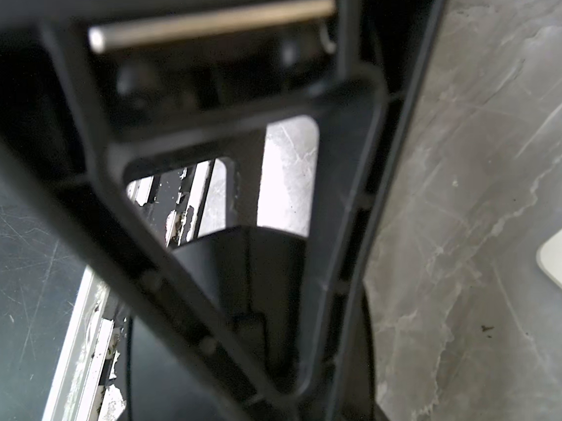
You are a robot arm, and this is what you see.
I want to know how far the point at 484,161 is from the camera.
=> 22.2 centimeters
I want to know how far the point at 482,252 is from the camera.
=> 20.8 centimeters
I want to know how far the point at 254,3 is from the camera.
=> 4.6 centimeters
I want to know how far the point at 257,181 is from the camera.
=> 10.9 centimeters
I want to know how far the point at 46,305 is from the camera.
=> 26.0 centimeters
I want to know how far the point at 241,181 is from the camera.
=> 10.5 centimeters
Now find how far the point at 257,181 is from the point at 254,3.
=> 6.6 centimeters
What is the Euclidean distance between the point at 547,388 and the point at 484,161?
=> 12.2 centimeters
